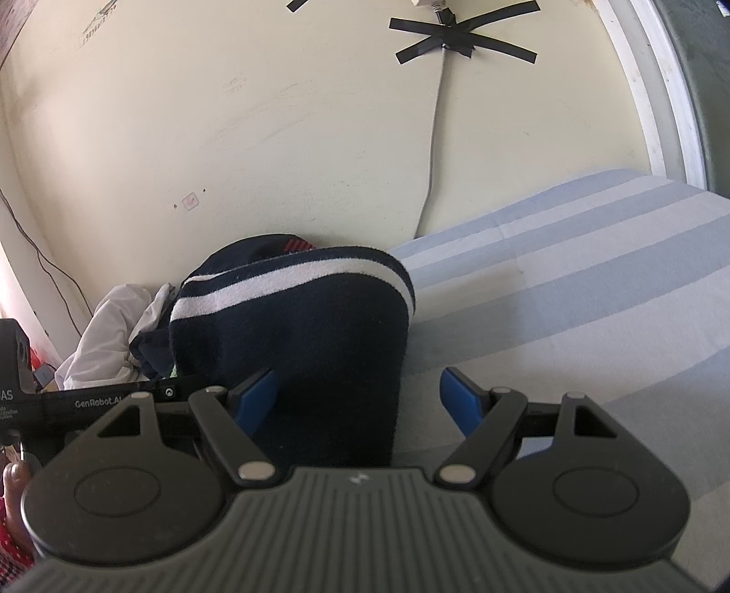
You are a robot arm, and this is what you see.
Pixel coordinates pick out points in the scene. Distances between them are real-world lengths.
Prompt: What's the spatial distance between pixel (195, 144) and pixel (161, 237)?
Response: 20.8 cm

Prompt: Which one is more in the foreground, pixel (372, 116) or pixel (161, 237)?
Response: pixel (372, 116)

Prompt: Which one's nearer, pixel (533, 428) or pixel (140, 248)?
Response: pixel (533, 428)

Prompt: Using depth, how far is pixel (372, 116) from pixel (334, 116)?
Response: 5.7 cm

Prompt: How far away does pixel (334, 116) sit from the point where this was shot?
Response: 43.5 cm

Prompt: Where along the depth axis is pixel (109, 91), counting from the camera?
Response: 43.8 cm

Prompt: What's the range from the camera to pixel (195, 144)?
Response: 48.6 cm

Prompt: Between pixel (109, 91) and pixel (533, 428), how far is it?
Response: 81.1 cm

